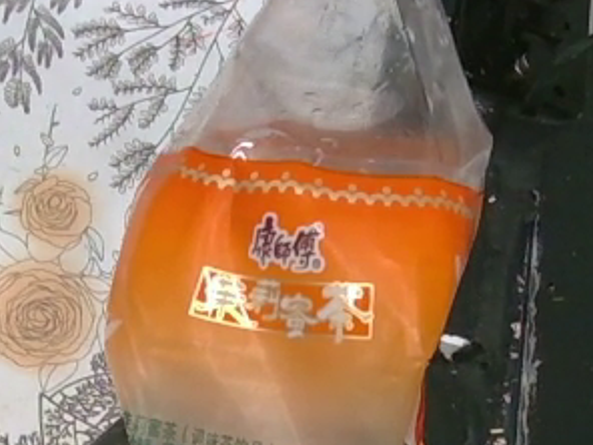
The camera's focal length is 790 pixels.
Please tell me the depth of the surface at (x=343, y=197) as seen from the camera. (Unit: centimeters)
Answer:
10.0 centimeters.
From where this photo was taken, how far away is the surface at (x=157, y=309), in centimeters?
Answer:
Estimated at 10.0 centimeters.
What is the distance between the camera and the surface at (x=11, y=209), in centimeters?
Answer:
It's 29.0 centimeters away.
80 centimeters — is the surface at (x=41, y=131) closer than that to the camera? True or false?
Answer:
true
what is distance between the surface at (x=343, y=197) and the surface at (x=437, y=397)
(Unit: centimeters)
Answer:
About 23.5 centimeters, straight-line.
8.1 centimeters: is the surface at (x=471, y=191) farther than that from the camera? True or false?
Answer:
true
